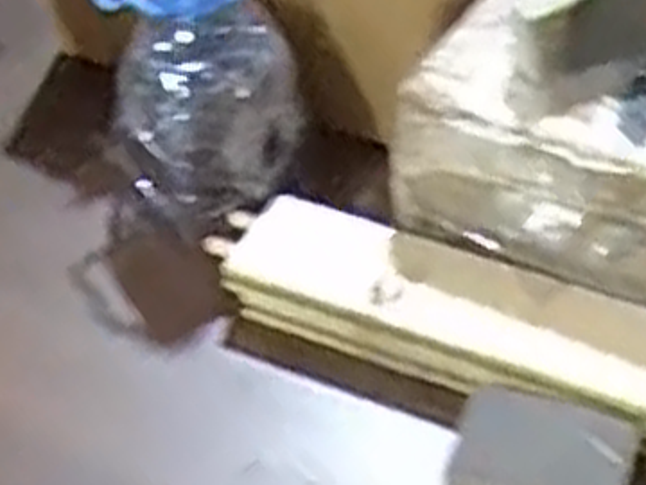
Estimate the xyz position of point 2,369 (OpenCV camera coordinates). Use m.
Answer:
(-0.149, 0.059, 0.643)

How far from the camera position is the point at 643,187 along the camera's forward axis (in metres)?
0.581

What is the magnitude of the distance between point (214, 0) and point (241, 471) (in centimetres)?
21.2

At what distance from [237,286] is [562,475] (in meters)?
0.174

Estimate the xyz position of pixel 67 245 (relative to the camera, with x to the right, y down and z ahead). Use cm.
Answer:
(-12.7, 0.1, 68.9)

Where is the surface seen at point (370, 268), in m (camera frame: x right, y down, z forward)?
(0.021, 0.012, 0.634)

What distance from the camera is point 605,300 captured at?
619 millimetres

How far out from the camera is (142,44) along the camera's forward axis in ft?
2.141

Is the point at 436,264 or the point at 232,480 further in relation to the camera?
the point at 436,264

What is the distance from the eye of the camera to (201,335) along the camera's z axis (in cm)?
64.5

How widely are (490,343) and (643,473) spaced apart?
3.64 inches

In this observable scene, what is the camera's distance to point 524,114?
61.0 centimetres

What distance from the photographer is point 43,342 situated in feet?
2.142

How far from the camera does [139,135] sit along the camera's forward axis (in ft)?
2.208

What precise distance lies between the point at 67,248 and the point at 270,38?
0.474ft

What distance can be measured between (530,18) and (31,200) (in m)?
0.271

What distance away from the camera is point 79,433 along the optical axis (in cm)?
61.6

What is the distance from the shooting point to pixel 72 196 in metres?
0.709

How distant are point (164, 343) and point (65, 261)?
71 mm
